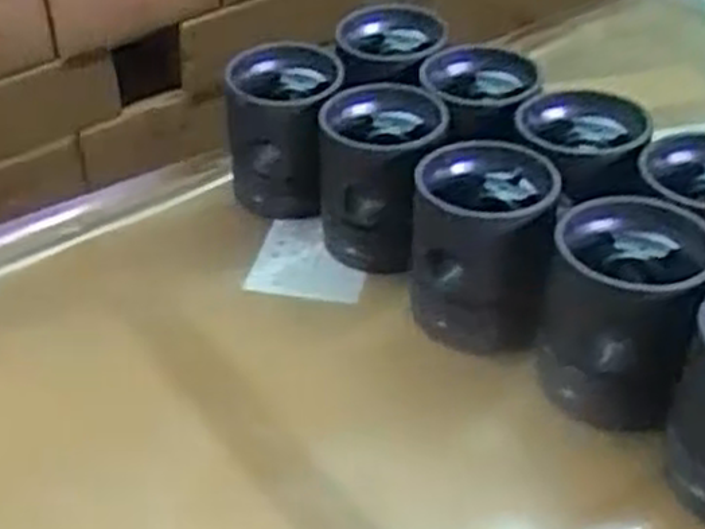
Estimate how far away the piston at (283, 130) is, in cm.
83.1
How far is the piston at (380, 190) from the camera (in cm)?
77.4
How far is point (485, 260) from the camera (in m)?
0.647
